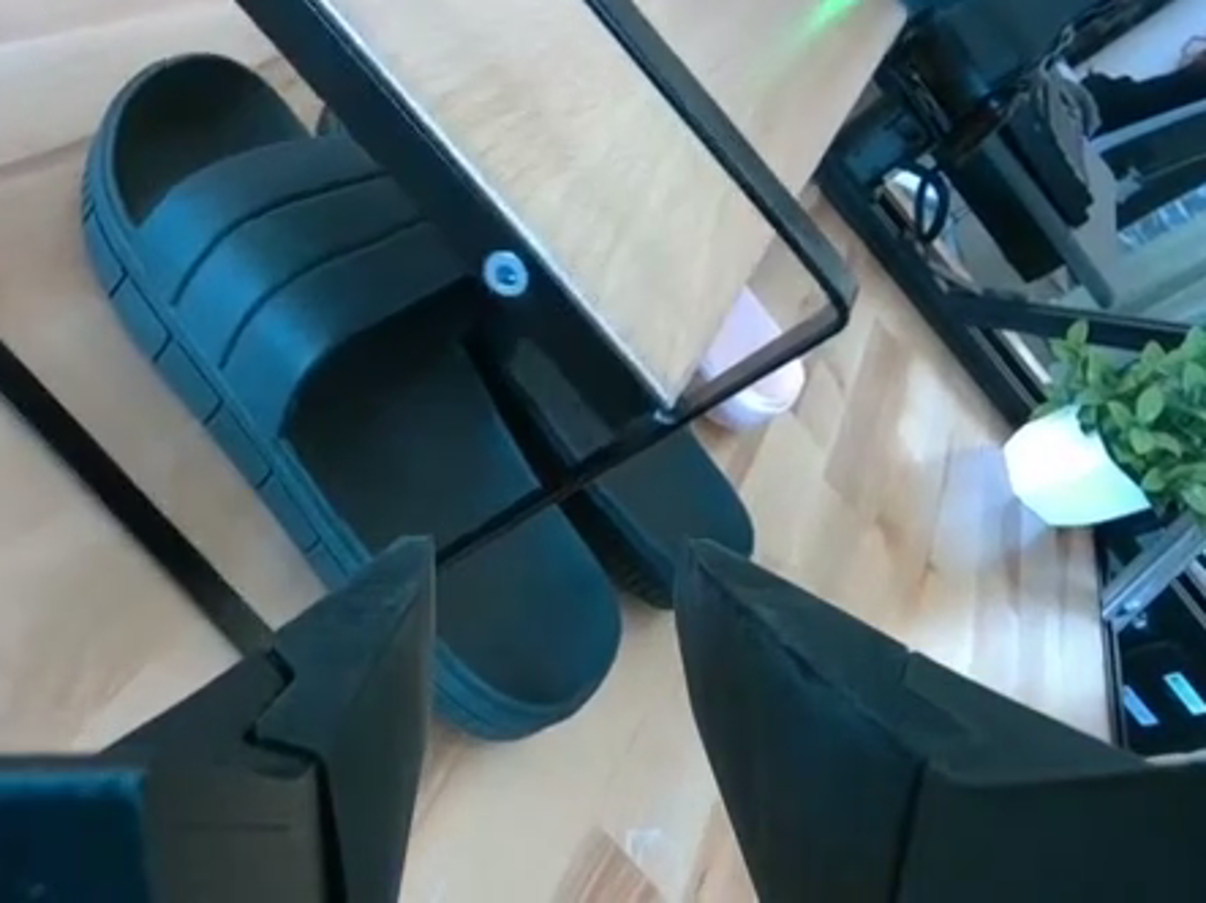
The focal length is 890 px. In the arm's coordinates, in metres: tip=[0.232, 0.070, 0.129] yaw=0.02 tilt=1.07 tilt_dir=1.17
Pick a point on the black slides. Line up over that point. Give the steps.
Black slides: at (336, 333)
Going straight down, the gripper lands at: (152, 782)
Offset right in the image: about 0.013 m
Offset up in the image: about 0.112 m
Image right, in the arm's axes = (cos(yaw), sin(yaw)) = (cos(0.02), sin(0.02)) = (1.000, 0.020)
Image up, in the arm's axes = (-sin(yaw), cos(yaw)) = (-0.020, 1.000)
Move = offset right * image right + offset up * image up = 0.013 * (1.000, 0.020) + 0.112 * (-0.020, 1.000) = (0.011, 0.112) m
Target = tip + move = (0.232, 0.070) + (0.011, 0.112) = (0.243, 0.182) m
Length of the move = sqrt(0.011^2 + 0.112^2) = 0.113 m
Lined up before moving (within 0.02 m)? 0.113 >= 0.02, so no
